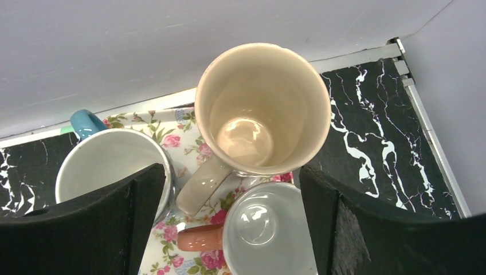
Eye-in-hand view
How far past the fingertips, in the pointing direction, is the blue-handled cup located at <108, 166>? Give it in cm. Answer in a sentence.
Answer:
The forward distance from the fingertips along the tool axis to the blue-handled cup located at <108, 166> is 3.8 cm.
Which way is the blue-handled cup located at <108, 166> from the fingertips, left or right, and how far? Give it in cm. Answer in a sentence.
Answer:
Measured left/right from the fingertips, the blue-handled cup located at <108, 166> sits 10.7 cm left.
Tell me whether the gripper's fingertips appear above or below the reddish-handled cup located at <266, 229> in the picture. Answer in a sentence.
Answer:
In the picture, the gripper's fingertips are above the reddish-handled cup located at <266, 229>.
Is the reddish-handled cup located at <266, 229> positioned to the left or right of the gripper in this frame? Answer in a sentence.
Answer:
Relative to my fingers, the reddish-handled cup located at <266, 229> is on my right.
